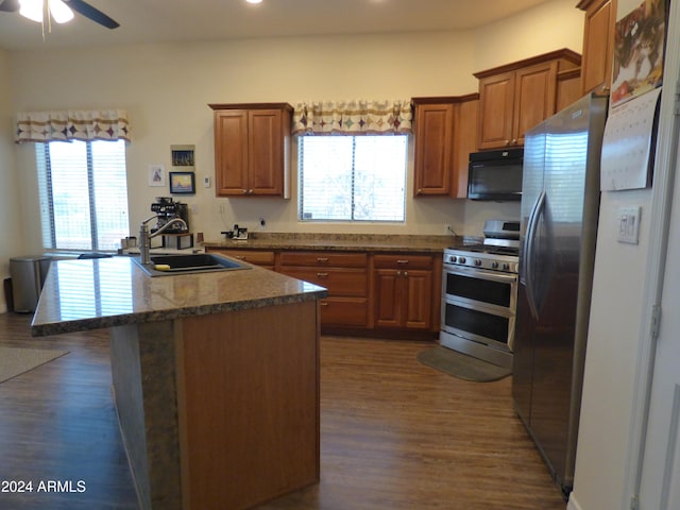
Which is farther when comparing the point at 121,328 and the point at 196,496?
the point at 121,328

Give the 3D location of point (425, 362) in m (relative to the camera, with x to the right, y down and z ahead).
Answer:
(0.70, 0.88, 3.20)

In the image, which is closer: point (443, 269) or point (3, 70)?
point (443, 269)

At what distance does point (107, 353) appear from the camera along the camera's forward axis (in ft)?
10.9

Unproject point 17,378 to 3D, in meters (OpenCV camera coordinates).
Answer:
(-2.32, 0.89, 2.82)

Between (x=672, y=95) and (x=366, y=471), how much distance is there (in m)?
1.86

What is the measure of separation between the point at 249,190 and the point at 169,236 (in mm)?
1005

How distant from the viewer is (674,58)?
109 centimetres

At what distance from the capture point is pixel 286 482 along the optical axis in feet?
5.60

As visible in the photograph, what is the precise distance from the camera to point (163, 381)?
4.52 feet

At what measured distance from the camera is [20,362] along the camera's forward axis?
3.09 meters

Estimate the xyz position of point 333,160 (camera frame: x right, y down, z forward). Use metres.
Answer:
(-0.08, -1.05, 4.36)

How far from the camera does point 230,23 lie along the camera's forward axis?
3908 mm

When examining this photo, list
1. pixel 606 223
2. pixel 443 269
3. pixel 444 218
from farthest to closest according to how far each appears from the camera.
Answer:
pixel 444 218, pixel 443 269, pixel 606 223

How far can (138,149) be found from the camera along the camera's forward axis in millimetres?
4582

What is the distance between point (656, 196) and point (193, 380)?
1.62 meters

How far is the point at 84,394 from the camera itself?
2.61 metres

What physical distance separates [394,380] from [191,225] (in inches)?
118

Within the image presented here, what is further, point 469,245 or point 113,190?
point 113,190

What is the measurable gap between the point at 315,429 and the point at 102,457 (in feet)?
3.71

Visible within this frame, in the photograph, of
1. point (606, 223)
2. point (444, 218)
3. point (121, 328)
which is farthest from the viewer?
point (444, 218)

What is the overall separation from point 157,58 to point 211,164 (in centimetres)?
133

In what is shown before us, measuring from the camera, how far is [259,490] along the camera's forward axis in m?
1.64
